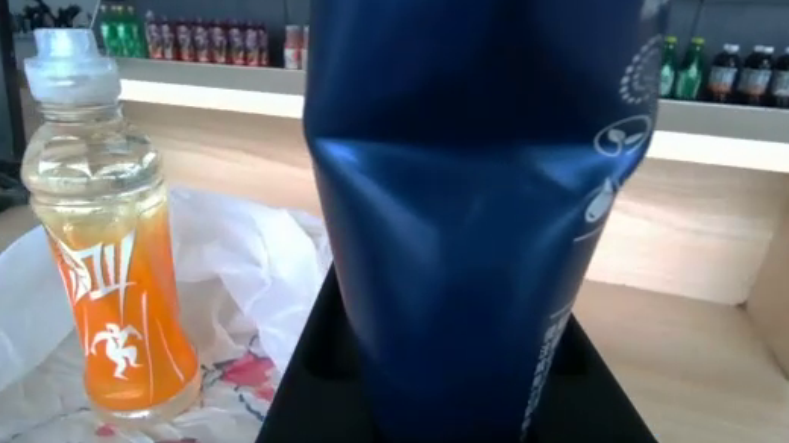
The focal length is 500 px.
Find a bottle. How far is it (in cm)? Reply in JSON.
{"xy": [93, 161], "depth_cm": 25.3}
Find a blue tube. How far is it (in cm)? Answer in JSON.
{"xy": [480, 111], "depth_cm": 4.4}
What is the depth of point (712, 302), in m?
0.486
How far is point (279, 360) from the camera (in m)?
0.374
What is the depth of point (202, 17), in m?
2.036
